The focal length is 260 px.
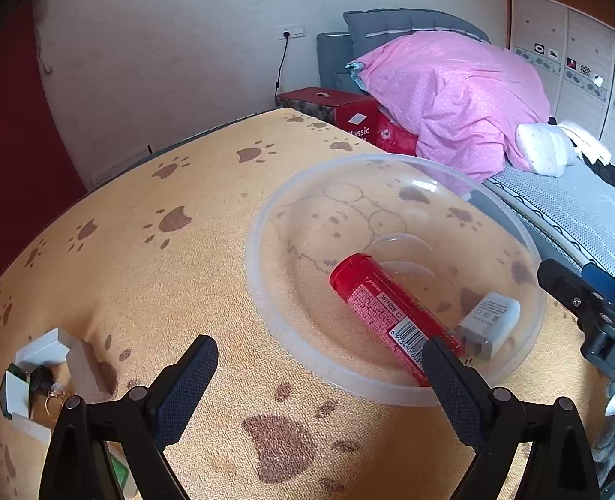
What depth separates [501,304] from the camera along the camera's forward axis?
5.38 inches

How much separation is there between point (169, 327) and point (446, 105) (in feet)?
3.737

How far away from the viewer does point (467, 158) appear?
859 mm

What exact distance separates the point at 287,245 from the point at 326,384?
11.6cm

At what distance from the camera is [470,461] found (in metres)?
0.094

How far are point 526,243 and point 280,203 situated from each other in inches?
8.17

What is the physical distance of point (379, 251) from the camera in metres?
0.206

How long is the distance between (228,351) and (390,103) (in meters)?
1.310

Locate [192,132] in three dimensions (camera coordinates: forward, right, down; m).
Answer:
(1.285, -0.653, -0.668)

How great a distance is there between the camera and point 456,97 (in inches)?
31.25

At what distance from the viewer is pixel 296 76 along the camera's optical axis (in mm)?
1366

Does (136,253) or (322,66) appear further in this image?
(322,66)

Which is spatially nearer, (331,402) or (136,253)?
(331,402)

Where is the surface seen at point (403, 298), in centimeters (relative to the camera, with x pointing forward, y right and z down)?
(13.9, 5.3, 2.7)

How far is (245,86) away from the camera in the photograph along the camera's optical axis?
1267 mm

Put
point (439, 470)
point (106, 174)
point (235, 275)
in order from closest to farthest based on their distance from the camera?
point (439, 470) → point (235, 275) → point (106, 174)

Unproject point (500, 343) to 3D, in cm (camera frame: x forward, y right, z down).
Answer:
(12.4, 12.0, 5.6)

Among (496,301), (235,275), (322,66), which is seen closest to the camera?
(496,301)

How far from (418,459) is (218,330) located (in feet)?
0.503

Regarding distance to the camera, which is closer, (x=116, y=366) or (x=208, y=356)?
(x=208, y=356)

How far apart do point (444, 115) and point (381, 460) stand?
1.135 m

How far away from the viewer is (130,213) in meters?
0.279

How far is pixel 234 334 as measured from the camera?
167 millimetres
